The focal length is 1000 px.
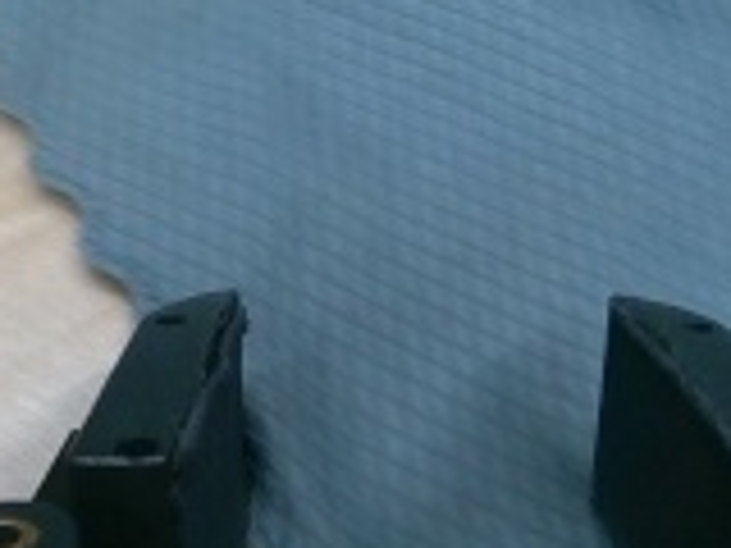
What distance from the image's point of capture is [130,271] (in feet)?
0.394

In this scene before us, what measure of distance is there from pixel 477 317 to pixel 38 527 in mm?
66

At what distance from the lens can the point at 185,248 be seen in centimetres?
12.2

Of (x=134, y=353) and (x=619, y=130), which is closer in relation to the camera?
(x=134, y=353)

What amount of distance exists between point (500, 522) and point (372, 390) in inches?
0.82

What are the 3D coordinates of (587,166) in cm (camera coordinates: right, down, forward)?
(2.9, -1.4, 13.1)

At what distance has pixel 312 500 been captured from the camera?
0.109m

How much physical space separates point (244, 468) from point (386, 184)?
44 mm

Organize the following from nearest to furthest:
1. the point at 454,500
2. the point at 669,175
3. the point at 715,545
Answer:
the point at 715,545
the point at 454,500
the point at 669,175

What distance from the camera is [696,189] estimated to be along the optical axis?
130 mm

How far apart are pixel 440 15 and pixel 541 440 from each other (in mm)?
63

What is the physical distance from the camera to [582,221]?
0.418 ft

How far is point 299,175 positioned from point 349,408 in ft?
0.106

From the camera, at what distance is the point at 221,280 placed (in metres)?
0.121

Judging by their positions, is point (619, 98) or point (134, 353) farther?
point (619, 98)

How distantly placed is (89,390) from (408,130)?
53mm

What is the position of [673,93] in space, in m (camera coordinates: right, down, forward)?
(0.042, -0.024, 0.138)

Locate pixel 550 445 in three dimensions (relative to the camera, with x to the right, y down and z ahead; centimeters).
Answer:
(2.1, 2.0, 11.3)

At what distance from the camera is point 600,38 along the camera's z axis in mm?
141

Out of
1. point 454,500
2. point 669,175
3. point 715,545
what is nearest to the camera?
point 715,545

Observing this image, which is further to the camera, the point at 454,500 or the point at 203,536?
the point at 454,500

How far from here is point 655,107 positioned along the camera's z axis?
0.136 m

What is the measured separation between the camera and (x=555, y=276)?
0.405 ft
